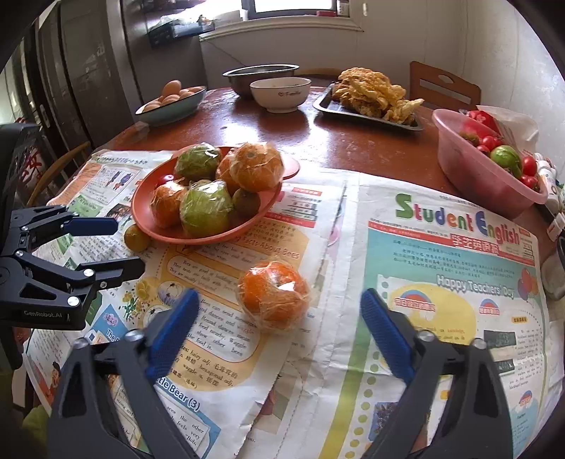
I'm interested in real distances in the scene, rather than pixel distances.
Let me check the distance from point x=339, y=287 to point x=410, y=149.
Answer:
26 centimetres.
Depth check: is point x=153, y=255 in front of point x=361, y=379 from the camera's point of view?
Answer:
No.
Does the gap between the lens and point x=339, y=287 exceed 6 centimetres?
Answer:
Yes.
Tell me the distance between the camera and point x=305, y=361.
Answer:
11 centimetres.
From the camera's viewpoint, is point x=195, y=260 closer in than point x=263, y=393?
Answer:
No.
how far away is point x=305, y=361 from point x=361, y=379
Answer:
4 centimetres.
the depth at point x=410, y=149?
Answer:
27 centimetres.
